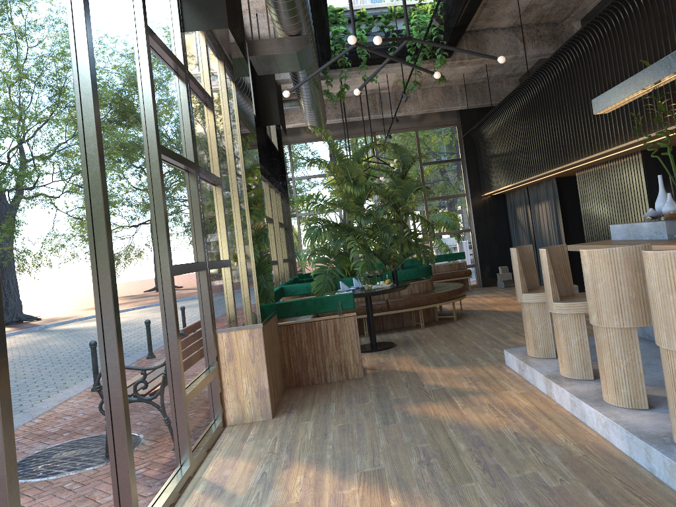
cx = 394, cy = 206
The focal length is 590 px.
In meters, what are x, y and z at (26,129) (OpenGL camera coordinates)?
(-1.46, 0.30, -2.32)

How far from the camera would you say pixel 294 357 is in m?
5.81

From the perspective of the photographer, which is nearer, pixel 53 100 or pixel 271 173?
pixel 53 100

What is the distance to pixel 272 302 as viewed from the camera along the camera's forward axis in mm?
5631

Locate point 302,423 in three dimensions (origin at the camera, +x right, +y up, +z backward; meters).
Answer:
(-0.71, -1.69, -4.56)

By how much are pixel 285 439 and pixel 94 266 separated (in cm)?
209

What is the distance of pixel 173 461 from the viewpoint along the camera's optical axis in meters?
3.58

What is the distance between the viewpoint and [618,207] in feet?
26.0

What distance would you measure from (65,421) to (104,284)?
68 cm

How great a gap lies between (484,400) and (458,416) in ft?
1.28

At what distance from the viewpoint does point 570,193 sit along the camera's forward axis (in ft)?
33.5

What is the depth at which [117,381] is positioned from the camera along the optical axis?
9.19 feet

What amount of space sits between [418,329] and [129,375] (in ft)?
18.5

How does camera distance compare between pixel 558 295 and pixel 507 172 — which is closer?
pixel 558 295

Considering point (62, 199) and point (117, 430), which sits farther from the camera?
point (117, 430)

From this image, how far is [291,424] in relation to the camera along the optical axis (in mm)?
4572

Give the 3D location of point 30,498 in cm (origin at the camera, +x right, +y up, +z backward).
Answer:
(-127, -102, -206)

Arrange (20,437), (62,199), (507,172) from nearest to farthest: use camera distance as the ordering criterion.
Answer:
(20,437) → (62,199) → (507,172)

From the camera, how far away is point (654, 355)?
15.4 feet

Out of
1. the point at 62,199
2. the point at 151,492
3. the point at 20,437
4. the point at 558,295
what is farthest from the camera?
the point at 558,295

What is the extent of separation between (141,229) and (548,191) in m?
8.04

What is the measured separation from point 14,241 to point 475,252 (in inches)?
459

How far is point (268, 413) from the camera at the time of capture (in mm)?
4781
